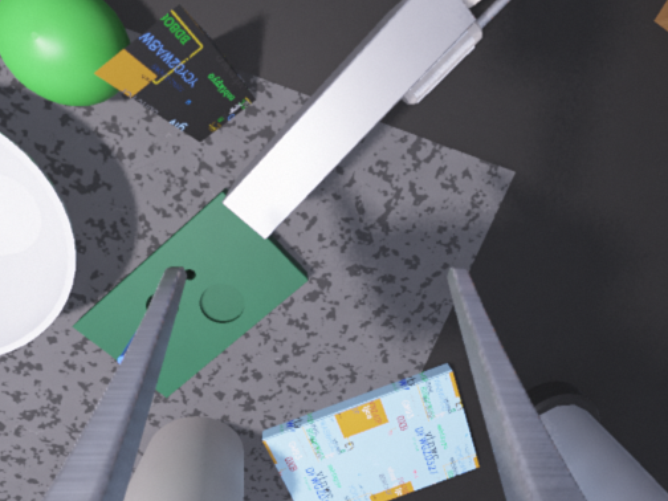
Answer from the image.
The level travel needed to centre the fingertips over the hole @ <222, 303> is 0.107 m.
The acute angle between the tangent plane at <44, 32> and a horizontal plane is 9°.
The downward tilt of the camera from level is 69°.
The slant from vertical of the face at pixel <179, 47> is 27°.
